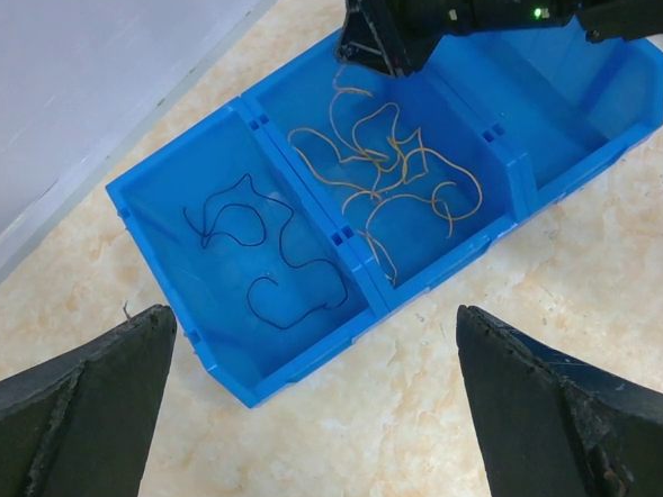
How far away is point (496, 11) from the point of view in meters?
0.305

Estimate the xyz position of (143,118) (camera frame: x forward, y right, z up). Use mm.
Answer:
(609, -239, 165)

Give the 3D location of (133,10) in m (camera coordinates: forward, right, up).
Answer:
(0.521, -0.216, 0.259)

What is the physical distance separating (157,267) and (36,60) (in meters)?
0.259

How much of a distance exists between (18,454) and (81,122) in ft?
1.888

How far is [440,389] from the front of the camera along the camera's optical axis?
1.522 feet

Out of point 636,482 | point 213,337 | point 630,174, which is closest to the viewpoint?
point 636,482

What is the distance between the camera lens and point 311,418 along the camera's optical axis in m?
0.471

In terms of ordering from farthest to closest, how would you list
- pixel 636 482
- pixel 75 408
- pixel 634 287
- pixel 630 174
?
1. pixel 630 174
2. pixel 634 287
3. pixel 75 408
4. pixel 636 482

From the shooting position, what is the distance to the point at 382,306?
1.405ft

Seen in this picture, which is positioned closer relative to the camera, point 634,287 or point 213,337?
point 213,337

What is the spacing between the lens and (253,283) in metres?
0.511

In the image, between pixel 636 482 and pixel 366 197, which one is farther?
pixel 366 197

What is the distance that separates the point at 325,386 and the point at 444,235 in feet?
0.634

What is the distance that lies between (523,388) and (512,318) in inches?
15.69

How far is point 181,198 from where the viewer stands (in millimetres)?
512

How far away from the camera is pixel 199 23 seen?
23.62 inches

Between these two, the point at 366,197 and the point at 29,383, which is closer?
the point at 29,383

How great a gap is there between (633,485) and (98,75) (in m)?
0.606

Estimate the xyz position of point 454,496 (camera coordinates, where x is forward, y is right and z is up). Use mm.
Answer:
(437, 110, -224)

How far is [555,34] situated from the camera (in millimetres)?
488

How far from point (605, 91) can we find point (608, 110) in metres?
0.021

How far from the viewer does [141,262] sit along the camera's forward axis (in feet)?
1.774
